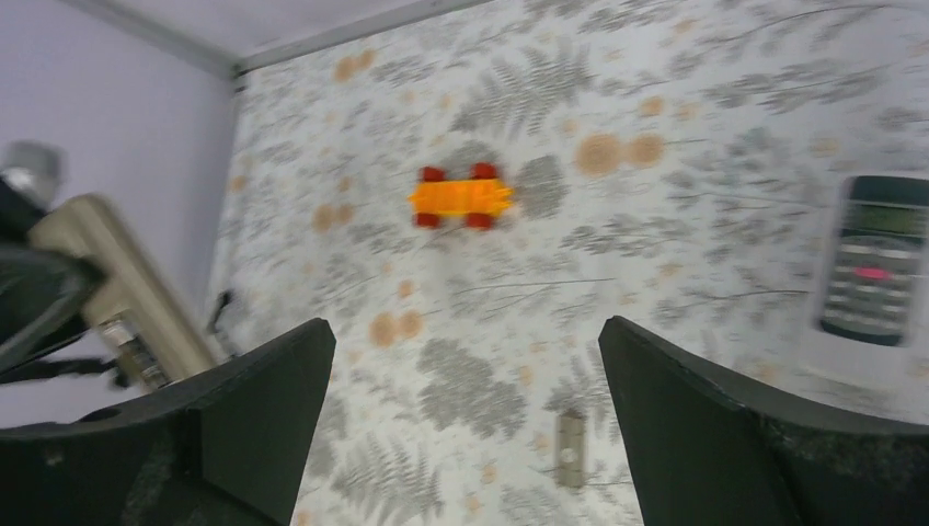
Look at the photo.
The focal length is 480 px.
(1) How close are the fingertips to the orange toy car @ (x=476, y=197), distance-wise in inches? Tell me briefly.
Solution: The straight-line distance between the gripper tips and the orange toy car @ (x=476, y=197) is 12.3 inches.
